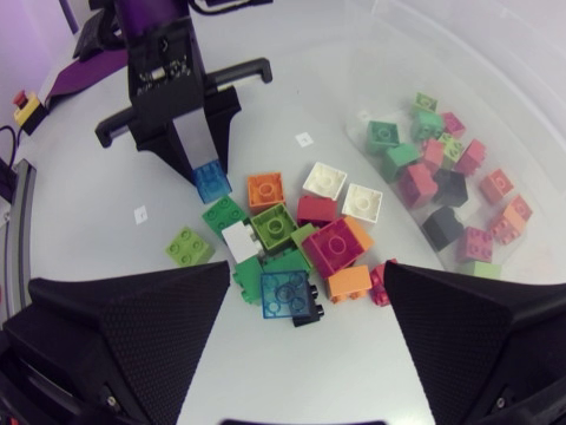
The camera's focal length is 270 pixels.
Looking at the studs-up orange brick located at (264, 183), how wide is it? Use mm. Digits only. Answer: 32
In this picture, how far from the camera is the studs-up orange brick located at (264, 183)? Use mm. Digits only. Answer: 249
